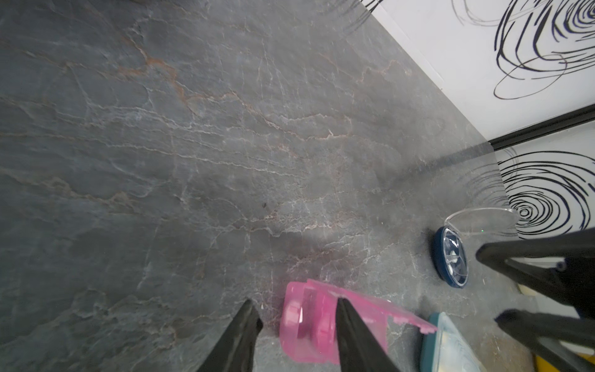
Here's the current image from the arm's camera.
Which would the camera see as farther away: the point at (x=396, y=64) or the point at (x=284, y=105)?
The point at (x=396, y=64)

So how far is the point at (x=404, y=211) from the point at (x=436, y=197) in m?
Around 0.11 metres

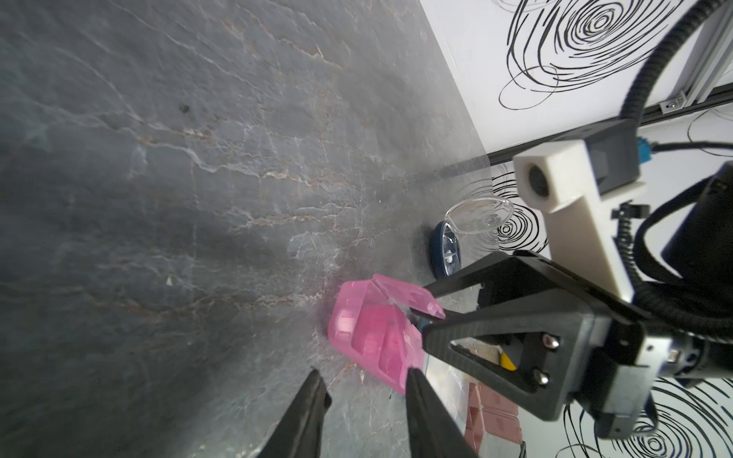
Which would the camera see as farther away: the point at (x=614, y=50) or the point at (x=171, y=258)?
The point at (x=614, y=50)

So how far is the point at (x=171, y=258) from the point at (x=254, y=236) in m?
Around 0.03 metres

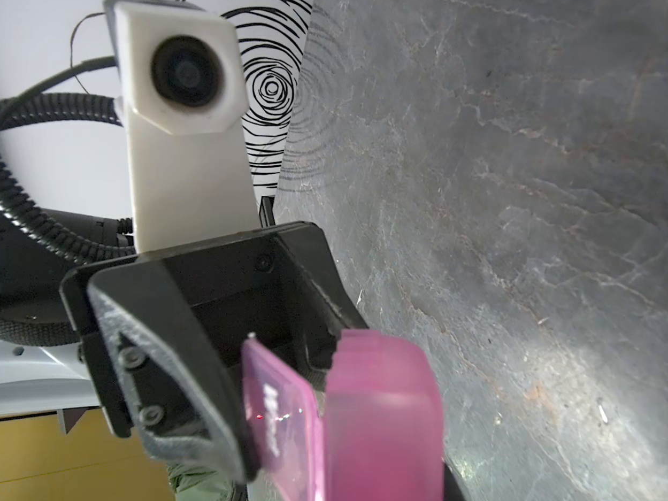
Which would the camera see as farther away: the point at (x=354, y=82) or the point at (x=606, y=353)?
The point at (x=354, y=82)

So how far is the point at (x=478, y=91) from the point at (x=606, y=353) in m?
Around 0.14 metres

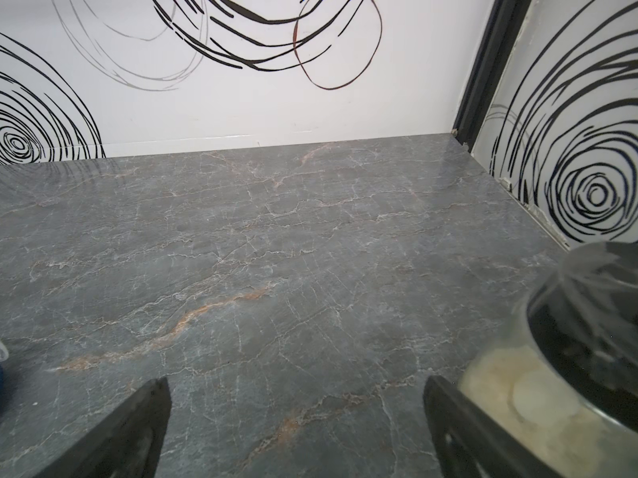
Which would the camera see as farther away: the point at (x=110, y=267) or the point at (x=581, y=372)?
The point at (x=110, y=267)

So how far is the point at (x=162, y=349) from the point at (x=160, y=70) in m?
Around 0.38 metres

